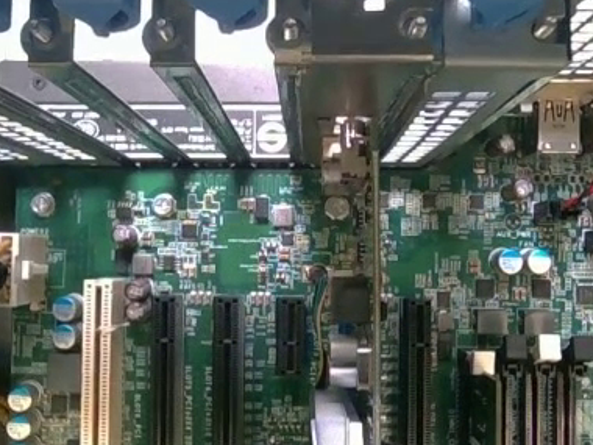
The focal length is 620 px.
Query: Straight-line distance, the surface at <134, 169> to the motherboard located at <228, 239>? Tell me briefly.
Result: roughly 4.0 cm
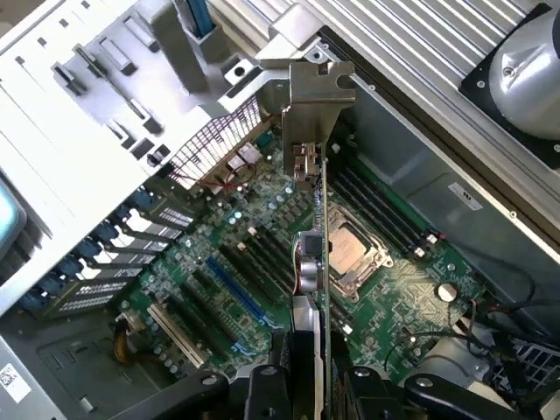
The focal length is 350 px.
Query: Straight-line distance, the green motherboard located at <254, 236> to the surface at <156, 290>? Tell me briefly.
Result: roughly 13.0 cm
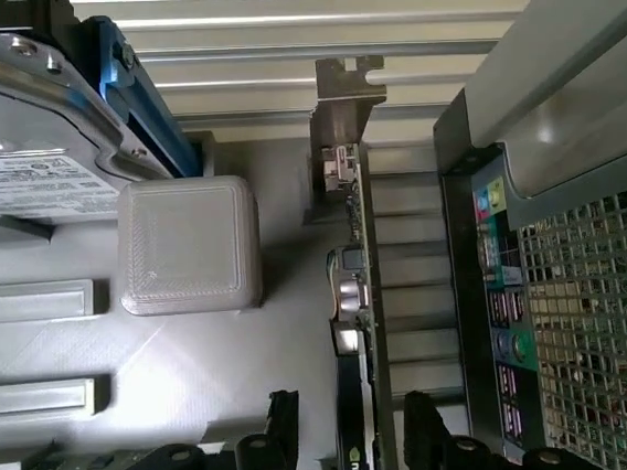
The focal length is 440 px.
Query: Straight-line distance, the grey plastic tray located at <189, 245> to the surface at <48, 391>? Tell me briefly.
Result: roughly 16.8 cm
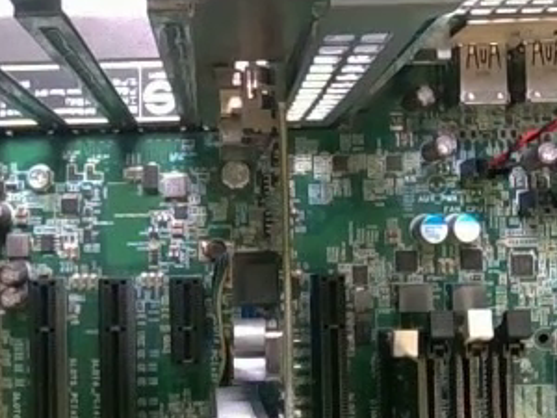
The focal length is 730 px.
Query: Straight-line distance, the surface at <242, 207> to the surface at <481, 394>? Tell me briefly.
Result: roughly 8.7 cm
